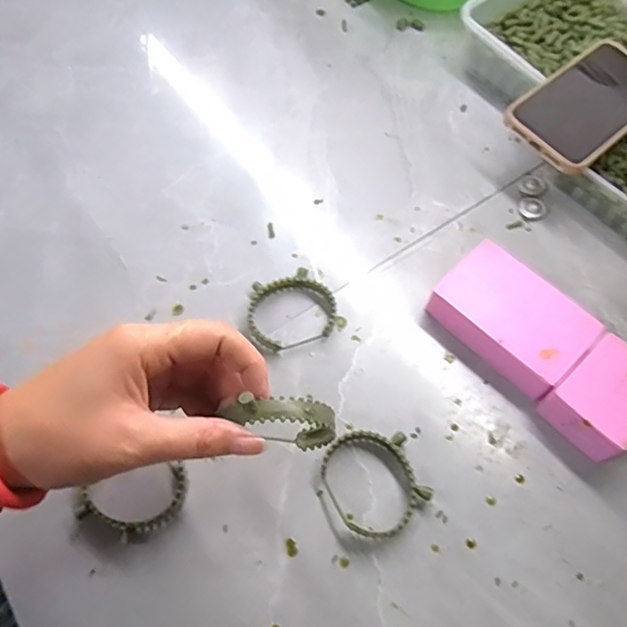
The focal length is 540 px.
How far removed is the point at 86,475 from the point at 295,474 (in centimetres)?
14.9

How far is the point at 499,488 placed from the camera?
1.179 feet

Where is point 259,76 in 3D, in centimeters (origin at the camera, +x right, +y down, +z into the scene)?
(-5.6, -24.2, 55.0)

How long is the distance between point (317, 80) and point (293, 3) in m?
0.125

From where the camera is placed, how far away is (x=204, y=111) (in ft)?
1.716

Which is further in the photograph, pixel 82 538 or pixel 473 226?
pixel 473 226

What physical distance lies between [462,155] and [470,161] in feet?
0.034

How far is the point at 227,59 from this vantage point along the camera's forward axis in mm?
558

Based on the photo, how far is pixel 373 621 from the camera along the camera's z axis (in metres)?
0.319

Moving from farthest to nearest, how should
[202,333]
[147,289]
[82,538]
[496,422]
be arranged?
[147,289] > [496,422] > [82,538] > [202,333]

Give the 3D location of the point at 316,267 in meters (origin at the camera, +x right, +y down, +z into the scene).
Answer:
(0.003, -0.038, 0.444)

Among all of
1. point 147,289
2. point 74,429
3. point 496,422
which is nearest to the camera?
point 74,429

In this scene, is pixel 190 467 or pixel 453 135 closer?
pixel 190 467

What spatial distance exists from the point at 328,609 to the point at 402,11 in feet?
1.942

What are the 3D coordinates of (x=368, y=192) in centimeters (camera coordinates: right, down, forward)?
(5.0, -10.8, 48.3)

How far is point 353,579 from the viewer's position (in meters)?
0.330

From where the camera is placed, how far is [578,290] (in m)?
0.439

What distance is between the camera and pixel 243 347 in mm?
278

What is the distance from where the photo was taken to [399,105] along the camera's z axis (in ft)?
1.763

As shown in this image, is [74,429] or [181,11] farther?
[181,11]

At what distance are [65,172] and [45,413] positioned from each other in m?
0.314

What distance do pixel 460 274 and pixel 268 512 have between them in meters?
0.217

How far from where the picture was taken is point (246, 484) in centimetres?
35.6
